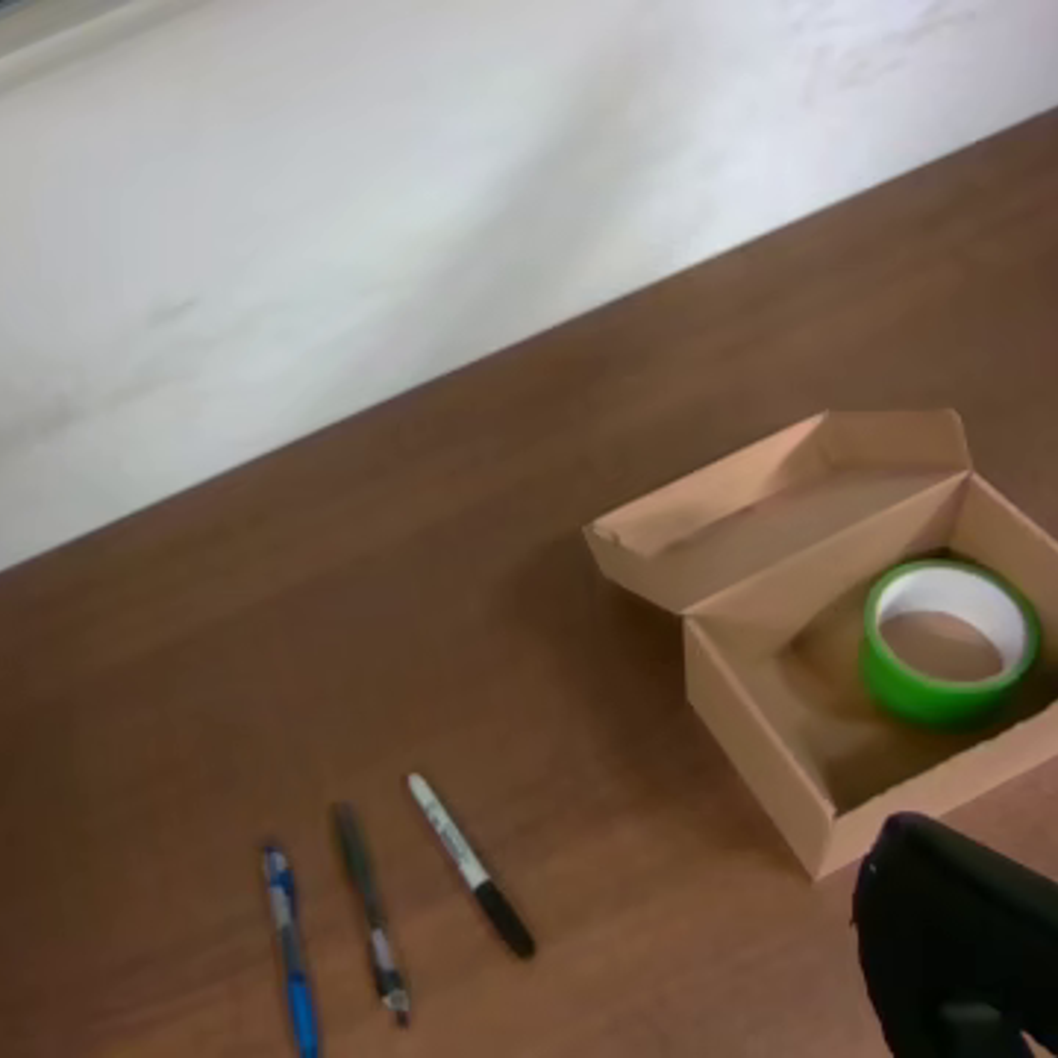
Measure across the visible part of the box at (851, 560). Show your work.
True size ≈ 26.3 cm
Edges: (771, 439), (1001, 784)
Size in pixels = √((1001 - 771)² + (784 - 439)²) = 415 px
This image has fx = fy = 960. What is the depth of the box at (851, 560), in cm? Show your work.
Distance from the camera = focal length × true size / size in pixels = 960 × 26.3 / 415 = 60.8 cm
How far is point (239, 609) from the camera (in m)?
0.748
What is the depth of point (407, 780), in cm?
62.8
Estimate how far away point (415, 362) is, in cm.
82.9
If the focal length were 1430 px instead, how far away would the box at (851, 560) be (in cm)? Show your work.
Distance from the camera = focal length × true size / size in pixels = 1430 × 26.3 / 415 = 90.6 cm
